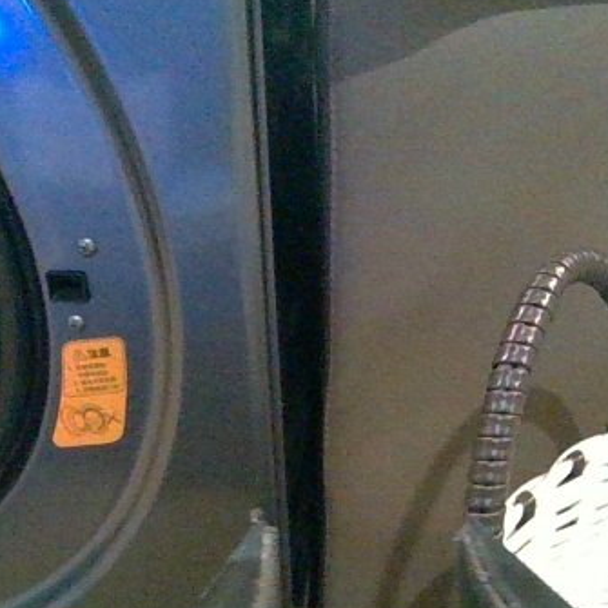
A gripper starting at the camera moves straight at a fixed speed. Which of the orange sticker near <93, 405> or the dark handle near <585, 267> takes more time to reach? the orange sticker
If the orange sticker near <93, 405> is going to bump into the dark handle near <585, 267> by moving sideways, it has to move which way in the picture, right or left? right
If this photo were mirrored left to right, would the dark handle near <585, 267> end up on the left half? yes
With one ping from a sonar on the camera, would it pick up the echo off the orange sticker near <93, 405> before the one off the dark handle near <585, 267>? no
